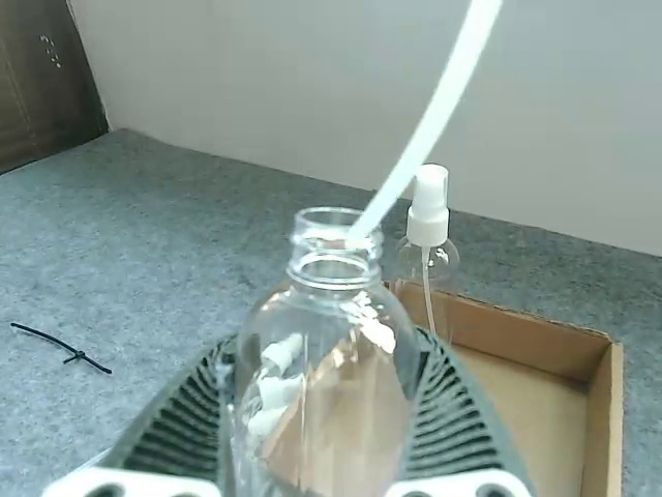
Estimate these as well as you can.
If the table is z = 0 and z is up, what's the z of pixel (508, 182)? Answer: 0.041 m
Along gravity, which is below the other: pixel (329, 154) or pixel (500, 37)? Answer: pixel (329, 154)
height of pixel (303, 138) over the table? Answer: 0.046 m
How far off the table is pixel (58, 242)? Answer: 0.000 m
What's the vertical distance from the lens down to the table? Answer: 0.251 m
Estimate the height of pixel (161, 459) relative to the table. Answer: 0.177 m
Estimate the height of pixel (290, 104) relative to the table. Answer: 0.083 m
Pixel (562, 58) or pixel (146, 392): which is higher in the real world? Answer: pixel (562, 58)
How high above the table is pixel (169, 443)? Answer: 0.176 m
